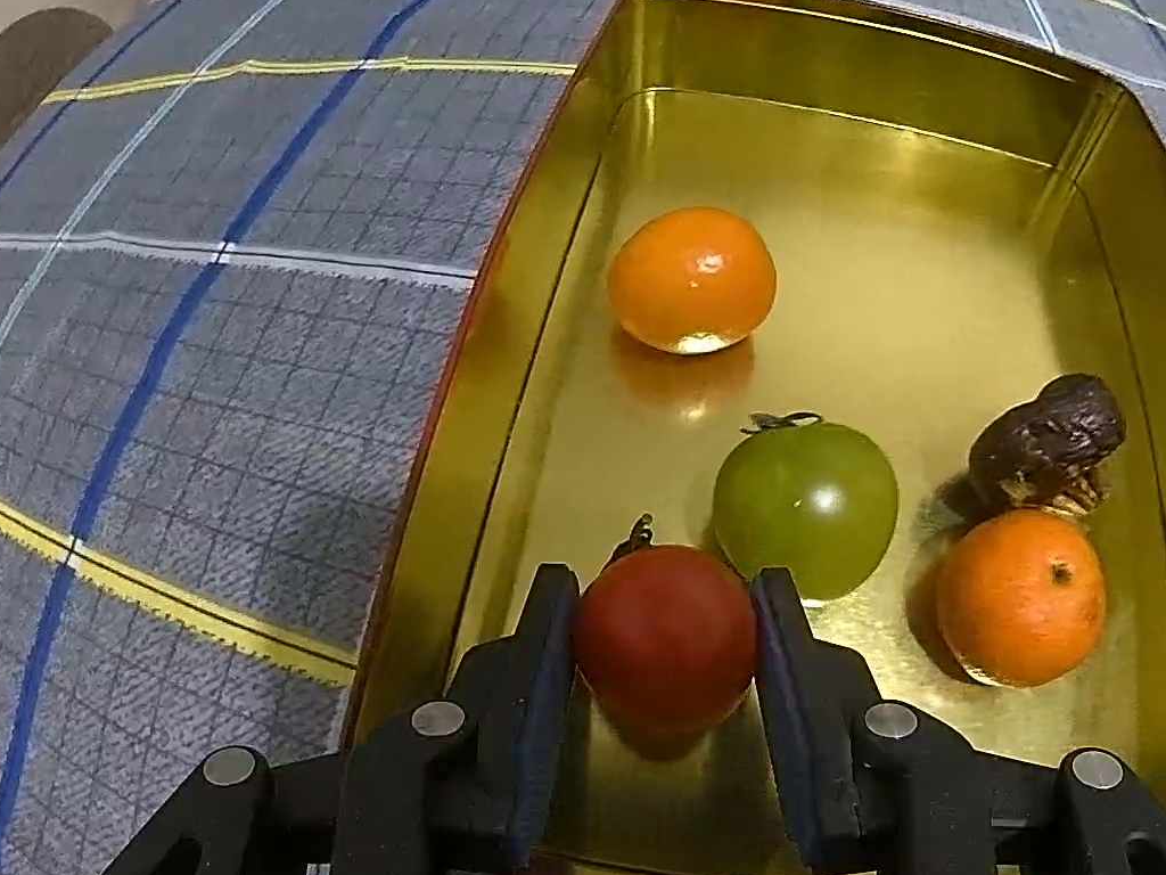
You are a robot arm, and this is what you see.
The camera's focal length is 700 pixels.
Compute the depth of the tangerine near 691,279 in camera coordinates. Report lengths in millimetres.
Looks like 154 mm.

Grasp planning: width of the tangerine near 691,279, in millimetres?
Looks like 40 mm.

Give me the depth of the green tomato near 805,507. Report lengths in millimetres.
Maybe 125 mm.

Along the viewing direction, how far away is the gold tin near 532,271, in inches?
Somewhere near 6 in.

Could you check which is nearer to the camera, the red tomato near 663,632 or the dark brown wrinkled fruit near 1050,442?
The red tomato is the nearer one.

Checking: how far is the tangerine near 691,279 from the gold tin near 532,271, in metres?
My estimate is 0.04 m.

